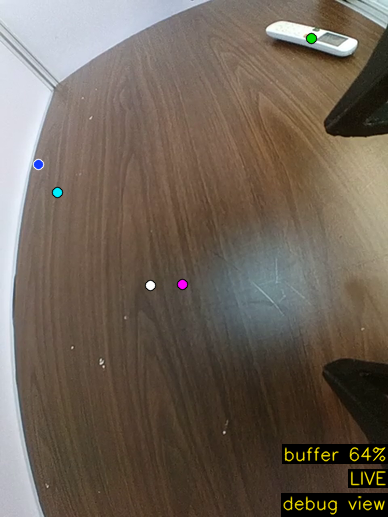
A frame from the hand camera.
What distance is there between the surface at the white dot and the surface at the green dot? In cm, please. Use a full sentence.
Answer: The vector from the surface at the white dot to the surface at the green dot has a length of 39.2 cm.
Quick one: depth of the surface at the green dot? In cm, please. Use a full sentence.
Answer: The distance between the lens and the surface at the green dot is 28.0 cm.
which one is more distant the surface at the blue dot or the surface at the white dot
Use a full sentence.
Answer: Of the surface at the blue dot and the surface at the white dot, the one with the larger depth is the surface at the blue dot.
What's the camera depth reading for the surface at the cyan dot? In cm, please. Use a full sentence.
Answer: From the viewpoint of this photo, the surface at the cyan dot is 38.3 cm away.
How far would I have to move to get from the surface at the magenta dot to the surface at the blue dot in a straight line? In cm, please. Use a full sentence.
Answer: Measured in 3D, the distance from the surface at the magenta dot to the surface at the blue dot is 41.6 cm.
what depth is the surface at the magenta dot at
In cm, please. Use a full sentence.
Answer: The range from the camera to the surface at the magenta dot is 25.1 cm.
